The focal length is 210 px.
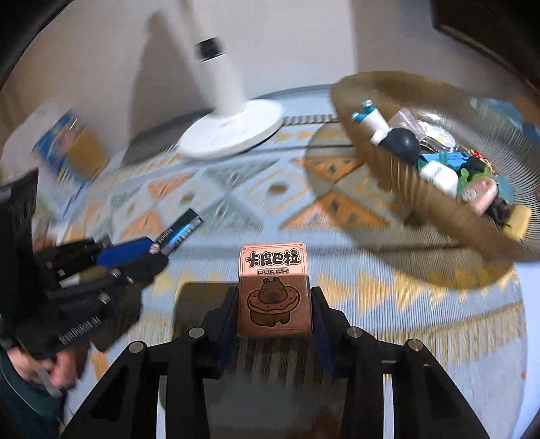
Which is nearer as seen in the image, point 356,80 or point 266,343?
point 266,343

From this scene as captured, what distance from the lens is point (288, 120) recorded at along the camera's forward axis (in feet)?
0.840

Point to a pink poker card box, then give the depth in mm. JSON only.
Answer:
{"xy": [274, 290], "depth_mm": 110}

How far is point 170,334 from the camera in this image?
0.432 ft

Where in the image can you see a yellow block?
[518,221]

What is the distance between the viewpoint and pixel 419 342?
0.063m

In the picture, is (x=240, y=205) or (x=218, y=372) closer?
(x=218, y=372)

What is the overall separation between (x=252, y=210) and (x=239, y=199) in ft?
0.071

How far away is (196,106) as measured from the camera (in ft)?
1.072

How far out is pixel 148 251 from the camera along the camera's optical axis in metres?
0.164

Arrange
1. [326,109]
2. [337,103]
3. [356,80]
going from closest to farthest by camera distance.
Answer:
[337,103] → [356,80] → [326,109]

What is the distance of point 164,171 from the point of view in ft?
0.846

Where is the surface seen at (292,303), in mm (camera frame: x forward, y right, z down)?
(106, 11, 34)

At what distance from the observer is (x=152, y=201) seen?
0.226 metres

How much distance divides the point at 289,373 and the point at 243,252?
7.9cm

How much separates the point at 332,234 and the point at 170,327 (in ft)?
0.464

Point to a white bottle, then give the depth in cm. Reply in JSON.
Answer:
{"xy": [438, 177], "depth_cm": 10.2}

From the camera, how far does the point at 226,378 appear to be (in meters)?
0.109

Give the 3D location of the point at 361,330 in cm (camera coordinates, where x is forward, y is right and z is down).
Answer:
(7.6, 3.8, 3.8)

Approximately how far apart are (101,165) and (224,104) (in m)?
0.372

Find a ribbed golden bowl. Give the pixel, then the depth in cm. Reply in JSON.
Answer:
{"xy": [398, 182], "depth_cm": 9.3}
